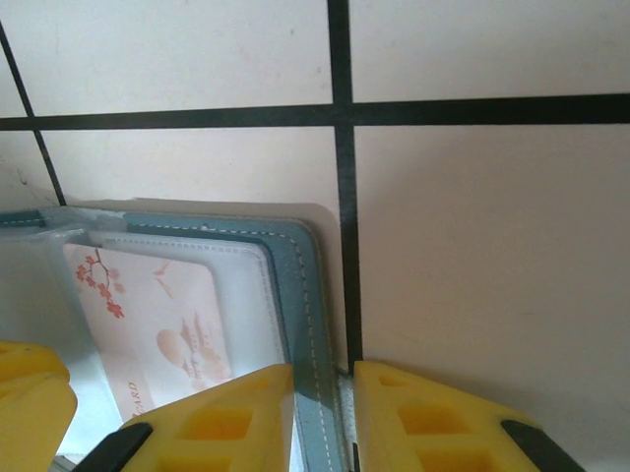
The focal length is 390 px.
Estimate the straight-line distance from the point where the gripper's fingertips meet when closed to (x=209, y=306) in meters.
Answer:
0.034

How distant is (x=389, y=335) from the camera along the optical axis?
3.36 inches

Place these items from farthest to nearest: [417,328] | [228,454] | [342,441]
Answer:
[342,441]
[417,328]
[228,454]

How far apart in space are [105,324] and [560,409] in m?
0.123

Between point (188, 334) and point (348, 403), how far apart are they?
1.82 inches

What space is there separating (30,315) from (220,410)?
0.108 meters

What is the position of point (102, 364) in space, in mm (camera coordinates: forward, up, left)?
(132, -43, 73)

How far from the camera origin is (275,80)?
7.3 centimetres

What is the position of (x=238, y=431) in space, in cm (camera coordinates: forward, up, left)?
(7.1, -3.5, 1.4)

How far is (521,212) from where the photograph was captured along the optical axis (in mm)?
63

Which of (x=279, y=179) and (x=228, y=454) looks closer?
(x=228, y=454)

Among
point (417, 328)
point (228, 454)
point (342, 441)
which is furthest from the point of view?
point (342, 441)

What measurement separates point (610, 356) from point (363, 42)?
67 mm

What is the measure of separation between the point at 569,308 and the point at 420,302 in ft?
0.083

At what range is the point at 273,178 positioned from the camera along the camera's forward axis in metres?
0.083

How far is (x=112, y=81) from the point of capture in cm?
9.3

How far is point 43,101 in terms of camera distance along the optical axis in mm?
108

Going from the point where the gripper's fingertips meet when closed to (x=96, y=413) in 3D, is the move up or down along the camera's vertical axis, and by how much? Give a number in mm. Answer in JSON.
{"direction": "down", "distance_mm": 32}

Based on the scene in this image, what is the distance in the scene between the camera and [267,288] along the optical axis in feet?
0.287

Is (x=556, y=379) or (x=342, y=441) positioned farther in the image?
(x=342, y=441)

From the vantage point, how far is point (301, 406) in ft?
0.331

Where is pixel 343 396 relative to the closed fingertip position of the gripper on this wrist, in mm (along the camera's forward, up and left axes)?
(6, -6, -5)

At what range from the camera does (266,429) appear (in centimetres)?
6.2

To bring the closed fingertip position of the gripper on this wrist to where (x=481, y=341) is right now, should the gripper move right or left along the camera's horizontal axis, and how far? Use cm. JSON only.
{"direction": "right", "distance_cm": 3.1}

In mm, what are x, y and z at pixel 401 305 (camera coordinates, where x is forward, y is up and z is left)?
(81, -14, -18)

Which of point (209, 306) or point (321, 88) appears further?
point (209, 306)

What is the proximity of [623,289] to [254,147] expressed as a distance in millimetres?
70
